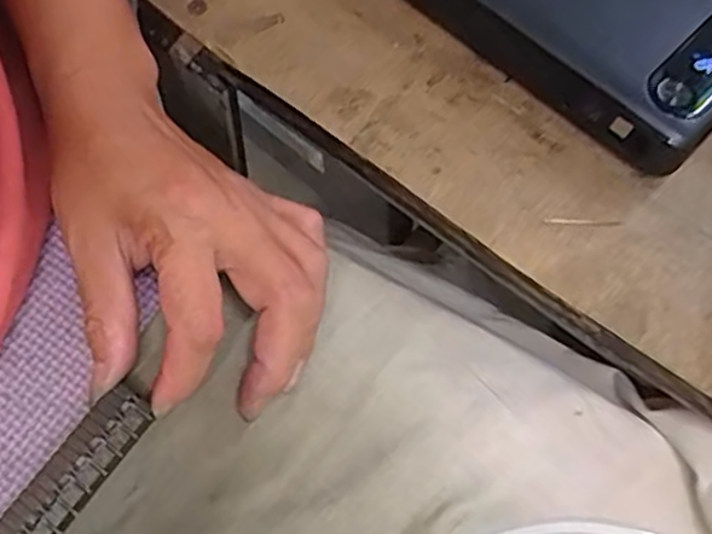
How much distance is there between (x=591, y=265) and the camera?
0.281m

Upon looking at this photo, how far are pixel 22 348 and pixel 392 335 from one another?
0.142 meters

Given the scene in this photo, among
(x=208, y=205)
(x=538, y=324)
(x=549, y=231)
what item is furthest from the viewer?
(x=538, y=324)

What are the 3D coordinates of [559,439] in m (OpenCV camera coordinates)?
(0.074, 0.064, 0.286)

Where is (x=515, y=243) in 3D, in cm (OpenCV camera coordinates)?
(5.7, -0.8, 28.3)

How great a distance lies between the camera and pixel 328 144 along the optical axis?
0.305 metres

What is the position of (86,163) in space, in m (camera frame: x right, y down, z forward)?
(-0.097, -0.037, 0.270)

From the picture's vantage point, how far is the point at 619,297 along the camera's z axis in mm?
276

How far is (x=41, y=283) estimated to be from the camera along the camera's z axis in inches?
11.53

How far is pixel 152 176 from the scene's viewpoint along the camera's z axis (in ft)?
0.834

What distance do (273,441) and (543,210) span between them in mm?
130

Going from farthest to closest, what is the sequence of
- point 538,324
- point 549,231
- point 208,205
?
point 538,324 > point 549,231 > point 208,205

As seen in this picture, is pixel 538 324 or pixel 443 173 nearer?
pixel 443 173

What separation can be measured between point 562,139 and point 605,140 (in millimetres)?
15

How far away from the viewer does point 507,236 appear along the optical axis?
0.284m

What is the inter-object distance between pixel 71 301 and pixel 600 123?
0.212 metres

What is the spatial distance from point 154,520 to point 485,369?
5.26 inches

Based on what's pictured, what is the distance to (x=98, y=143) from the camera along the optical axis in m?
0.267

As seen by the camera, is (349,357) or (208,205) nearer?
(208,205)

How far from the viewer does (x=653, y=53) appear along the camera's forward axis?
0.287 m

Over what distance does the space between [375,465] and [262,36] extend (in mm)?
178

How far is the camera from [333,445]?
274mm

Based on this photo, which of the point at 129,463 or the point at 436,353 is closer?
the point at 129,463
